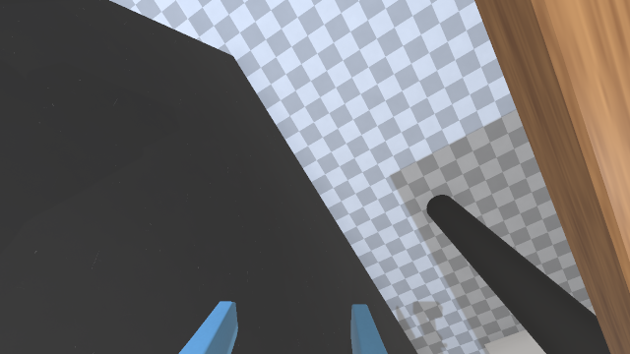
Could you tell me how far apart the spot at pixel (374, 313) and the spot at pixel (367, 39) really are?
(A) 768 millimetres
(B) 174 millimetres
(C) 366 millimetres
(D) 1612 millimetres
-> (A) 768 millimetres
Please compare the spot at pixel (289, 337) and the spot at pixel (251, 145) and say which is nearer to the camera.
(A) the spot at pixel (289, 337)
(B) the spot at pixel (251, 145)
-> (A) the spot at pixel (289, 337)
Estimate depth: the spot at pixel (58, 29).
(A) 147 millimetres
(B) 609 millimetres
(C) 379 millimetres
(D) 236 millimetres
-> (D) 236 millimetres
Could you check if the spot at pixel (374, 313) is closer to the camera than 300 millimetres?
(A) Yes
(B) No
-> (B) No
